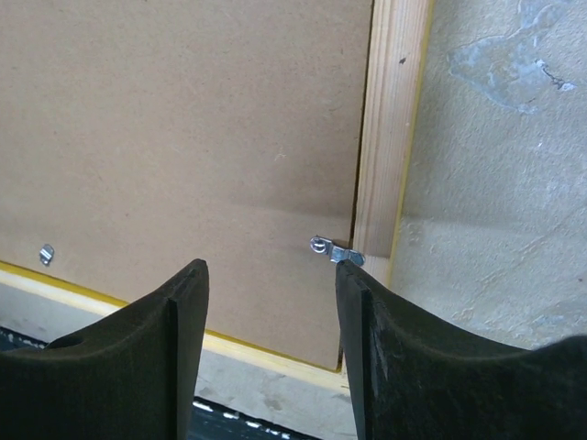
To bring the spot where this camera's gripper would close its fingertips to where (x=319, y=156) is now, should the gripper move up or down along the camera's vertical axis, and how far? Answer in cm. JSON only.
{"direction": "up", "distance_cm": 4.2}

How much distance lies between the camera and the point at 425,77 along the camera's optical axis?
139mm

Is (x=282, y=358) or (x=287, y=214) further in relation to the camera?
(x=282, y=358)

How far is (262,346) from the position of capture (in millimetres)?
216

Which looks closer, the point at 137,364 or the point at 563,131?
the point at 137,364

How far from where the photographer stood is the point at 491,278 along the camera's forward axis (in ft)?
0.55

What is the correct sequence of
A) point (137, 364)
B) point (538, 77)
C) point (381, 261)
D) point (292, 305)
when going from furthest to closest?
point (292, 305), point (381, 261), point (538, 77), point (137, 364)

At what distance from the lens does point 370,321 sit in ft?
0.32

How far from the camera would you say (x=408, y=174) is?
159mm

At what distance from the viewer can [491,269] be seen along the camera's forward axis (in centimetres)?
16.6

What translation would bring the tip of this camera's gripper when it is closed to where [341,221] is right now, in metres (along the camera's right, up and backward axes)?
(0.027, 0.017, -0.012)

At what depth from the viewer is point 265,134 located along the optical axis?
0.510ft

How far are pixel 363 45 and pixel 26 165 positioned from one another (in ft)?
0.65

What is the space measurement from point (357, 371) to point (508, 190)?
0.09 m

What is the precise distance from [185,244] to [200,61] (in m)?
0.09

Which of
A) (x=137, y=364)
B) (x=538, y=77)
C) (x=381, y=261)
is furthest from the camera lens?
(x=381, y=261)

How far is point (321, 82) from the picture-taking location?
0.452ft

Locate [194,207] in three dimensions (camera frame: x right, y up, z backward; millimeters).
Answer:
(-47, 6, -187)

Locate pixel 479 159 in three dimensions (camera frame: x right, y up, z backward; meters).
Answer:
(0.067, 0.022, -0.146)

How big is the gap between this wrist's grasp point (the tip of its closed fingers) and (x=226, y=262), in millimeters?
54

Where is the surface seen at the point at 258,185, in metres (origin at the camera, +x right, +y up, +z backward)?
(-0.015, 0.014, -0.168)

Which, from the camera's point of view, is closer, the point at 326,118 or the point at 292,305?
the point at 326,118

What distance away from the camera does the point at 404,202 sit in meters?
0.16

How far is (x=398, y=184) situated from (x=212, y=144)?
0.08 m

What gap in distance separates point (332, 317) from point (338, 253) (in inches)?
1.52

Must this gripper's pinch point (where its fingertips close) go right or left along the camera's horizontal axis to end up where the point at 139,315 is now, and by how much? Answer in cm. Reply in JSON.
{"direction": "left", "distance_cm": 2.7}

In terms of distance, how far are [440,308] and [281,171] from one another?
0.10 metres
